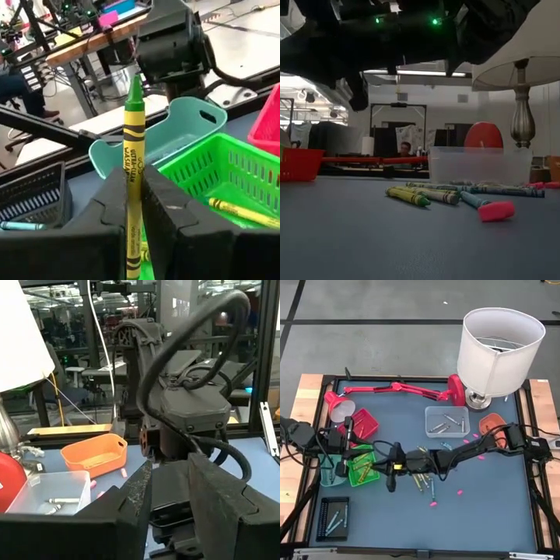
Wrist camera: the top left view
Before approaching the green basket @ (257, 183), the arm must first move 4.8 in to the right and 2.4 in down.
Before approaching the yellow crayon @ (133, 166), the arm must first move 0.1 in to the left and 0.4 in up.
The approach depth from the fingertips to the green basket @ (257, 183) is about 4.1 in.
